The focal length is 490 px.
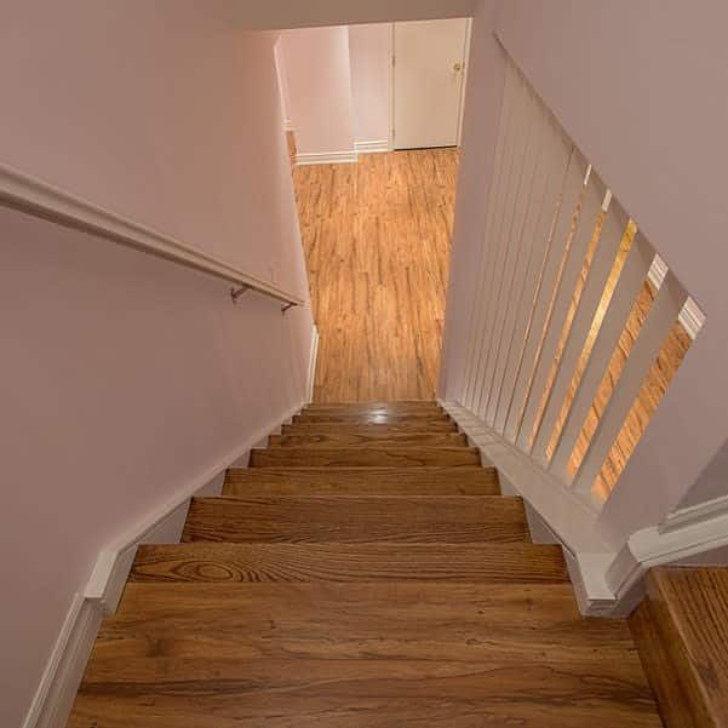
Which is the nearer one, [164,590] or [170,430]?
[164,590]

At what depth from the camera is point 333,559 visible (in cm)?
115

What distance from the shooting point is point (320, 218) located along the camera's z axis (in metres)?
5.56

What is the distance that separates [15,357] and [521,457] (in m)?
1.51

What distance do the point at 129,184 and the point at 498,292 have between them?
1234mm

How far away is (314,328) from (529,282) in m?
2.79

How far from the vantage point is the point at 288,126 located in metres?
6.54

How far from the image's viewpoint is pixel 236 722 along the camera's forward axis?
85cm

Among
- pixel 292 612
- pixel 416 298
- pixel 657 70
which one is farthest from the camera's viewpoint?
pixel 416 298

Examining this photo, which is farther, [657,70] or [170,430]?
[170,430]

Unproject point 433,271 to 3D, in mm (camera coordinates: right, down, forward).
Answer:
(671, -894, 4785)

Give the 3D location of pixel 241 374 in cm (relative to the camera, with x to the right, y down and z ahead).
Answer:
(-51, 5, 204)

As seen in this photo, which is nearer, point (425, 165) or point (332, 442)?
point (332, 442)

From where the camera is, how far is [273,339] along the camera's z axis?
2594 millimetres

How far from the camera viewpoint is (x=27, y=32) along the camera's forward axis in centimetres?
81

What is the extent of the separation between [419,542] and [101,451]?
0.86 m

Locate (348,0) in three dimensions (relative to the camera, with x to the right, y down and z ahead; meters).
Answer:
(-0.06, -1.32, 1.79)

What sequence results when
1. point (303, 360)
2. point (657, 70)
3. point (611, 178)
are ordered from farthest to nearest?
point (303, 360)
point (611, 178)
point (657, 70)

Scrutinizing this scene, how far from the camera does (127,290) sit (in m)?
1.14

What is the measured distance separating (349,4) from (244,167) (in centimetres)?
72

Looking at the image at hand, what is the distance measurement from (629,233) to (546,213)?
0.21 meters

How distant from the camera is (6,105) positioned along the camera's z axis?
770 mm

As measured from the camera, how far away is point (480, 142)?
5.78 feet
